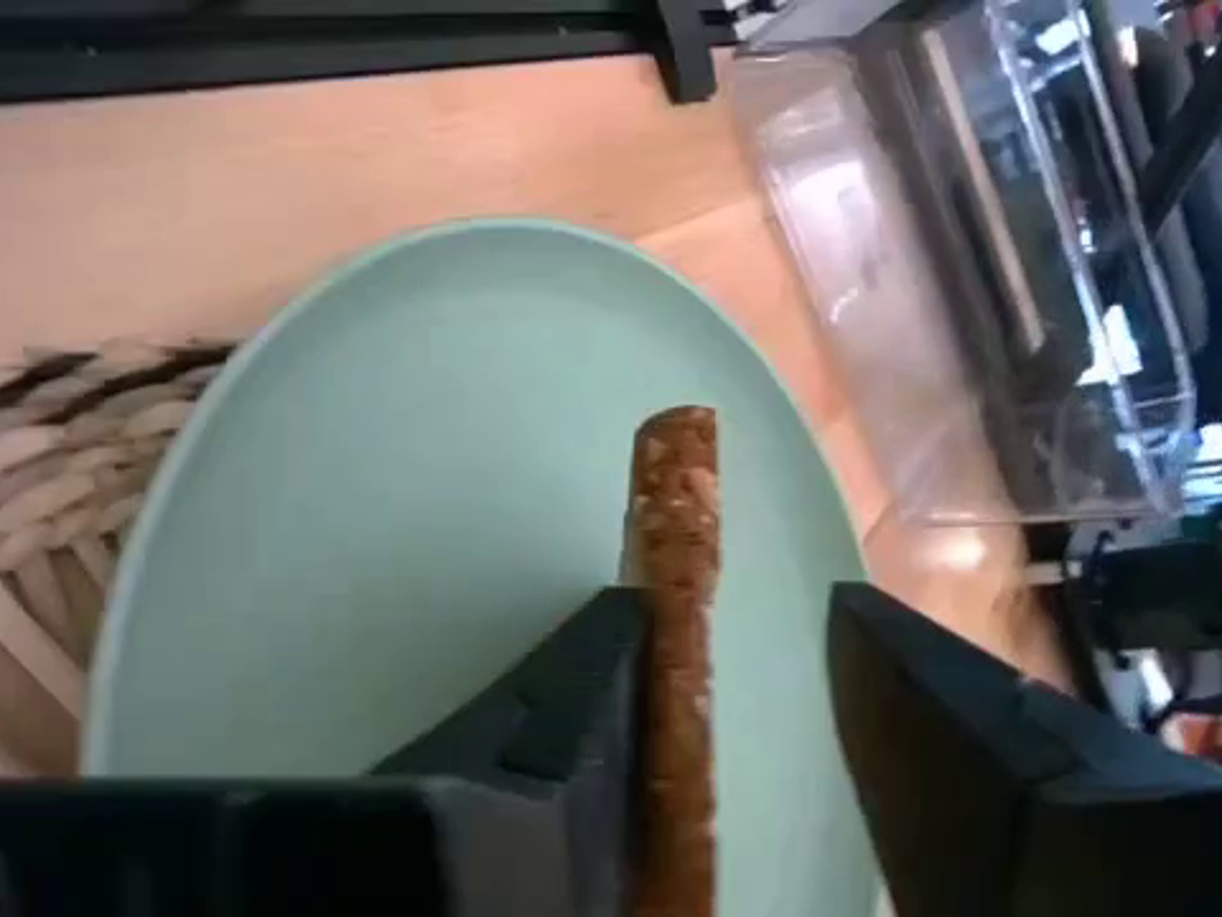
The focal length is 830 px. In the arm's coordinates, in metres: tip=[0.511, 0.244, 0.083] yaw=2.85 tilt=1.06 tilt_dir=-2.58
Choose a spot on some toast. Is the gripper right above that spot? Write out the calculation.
Toast: at (675, 551)
Spot straight below the gripper: (424, 651)
Offset right in the image ≈ -0.015 m, after correcting for the viewing angle (in raw pixels, the point is right of the landing spot)
Offset up in the image ≈ 0.004 m
Image right, in the arm's axes = (cos(yaw), sin(yaw)) = (cos(2.85), sin(2.85)) = (-0.958, 0.287)
Image up, in the arm's axes = (-sin(yaw), cos(yaw)) = (-0.287, -0.958)
Move = offset right · image right + offset up · image up = -0.015 · (-0.958, 0.287) + 0.004 · (-0.287, -0.958) = (0.013, -0.008) m
Target = tip + move = (0.511, 0.244) + (0.013, -0.008) = (0.524, 0.236) m
Distance to move = √(0.013² + (-0.008)²) = 0.015 m
Lined up (within 0.02 m)? 0.015 < 0.02, so yes
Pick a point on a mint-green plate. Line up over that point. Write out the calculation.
Mint-green plate: at (370, 459)
Spot straight below the gripper: (424, 651)
Offset right in the image ≈ -0.017 m
Offset up in the image ≈ 0.032 m
Image right, in the arm's axes = (cos(yaw), sin(yaw)) = (cos(2.85), sin(2.85)) = (-0.958, 0.287)
Image up, in the arm's axes = (-sin(yaw), cos(yaw)) = (-0.287, -0.958)
Move = offset right · image right + offset up · image up = -0.017 · (-0.958, 0.287) + 0.032 · (-0.287, -0.958) = (0.007, -0.036) m
Target = tip + move = (0.511, 0.244) + (0.007, -0.036) = (0.518, 0.208) m
Distance to move = √(0.007² + (-0.036)²) = 0.037 m
Lined up before the move (within 0.02 m)? 0.037 ≥ 0.02, so no
